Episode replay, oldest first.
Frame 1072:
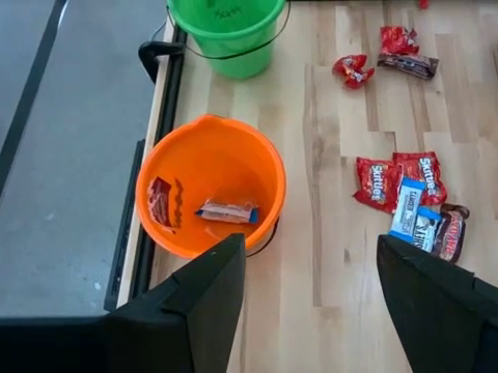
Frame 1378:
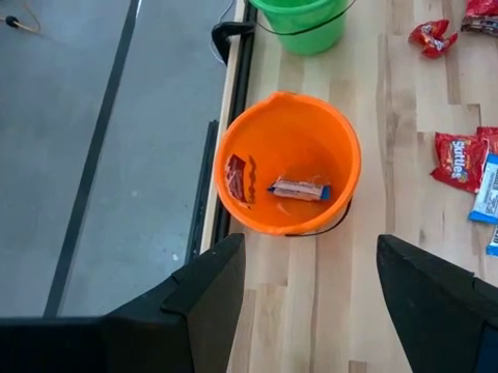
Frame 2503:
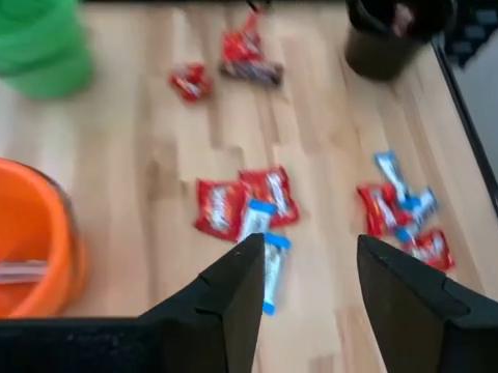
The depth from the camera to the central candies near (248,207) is 44 cm.
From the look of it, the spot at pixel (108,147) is 48 cm from the camera.
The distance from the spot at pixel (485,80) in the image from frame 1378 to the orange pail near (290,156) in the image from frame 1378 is 31 cm.
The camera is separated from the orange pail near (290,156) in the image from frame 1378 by 49 cm.
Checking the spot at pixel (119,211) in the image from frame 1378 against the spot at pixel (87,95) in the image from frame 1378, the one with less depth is the spot at pixel (119,211) in the image from frame 1378.
